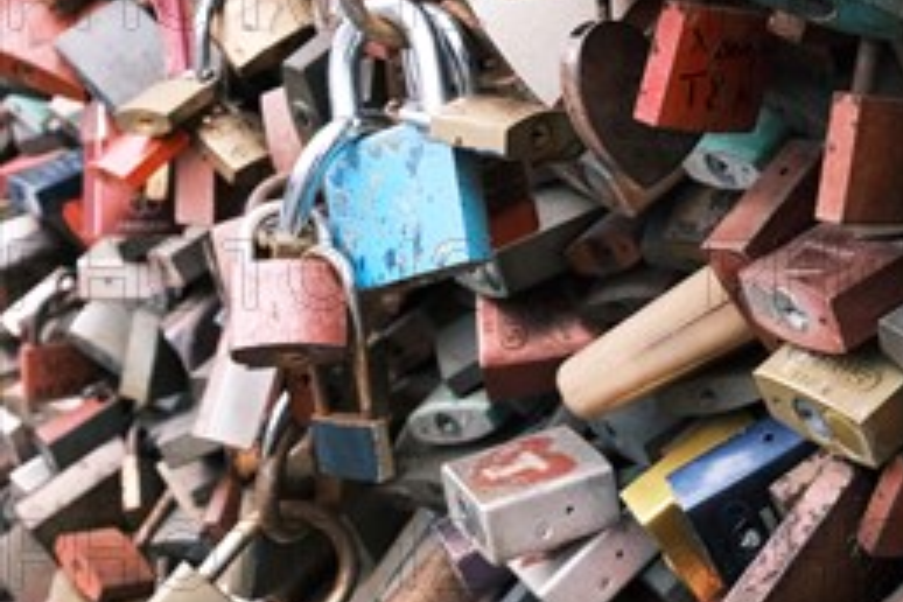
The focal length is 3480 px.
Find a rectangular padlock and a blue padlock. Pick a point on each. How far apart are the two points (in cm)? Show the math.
Rectangular padlock: at (533, 491), depth ≈ 81.6 cm
Blue padlock: at (393, 162), depth ≈ 80.4 cm
Gap across the image ≈ 8.4 cm
Depth gap = 81.6 − 80.4 = 1.2 cm
Distance = √(gap across the image² + depth gap²) = √(8.4² + 1.2²) = 8.5 cm
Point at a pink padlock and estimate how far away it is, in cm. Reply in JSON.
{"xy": [278, 299], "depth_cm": 81.7}
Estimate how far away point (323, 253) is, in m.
0.82
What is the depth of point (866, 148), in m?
0.72
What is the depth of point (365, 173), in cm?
81.0
